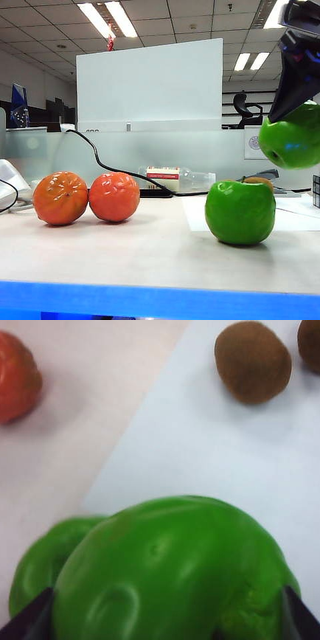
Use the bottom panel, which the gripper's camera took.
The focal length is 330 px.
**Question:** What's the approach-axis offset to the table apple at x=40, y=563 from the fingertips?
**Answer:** approx. 6.2 centimeters

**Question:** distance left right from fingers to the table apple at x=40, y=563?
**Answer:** left by 7.7 centimeters

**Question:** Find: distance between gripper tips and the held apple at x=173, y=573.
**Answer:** approx. 1.9 centimeters

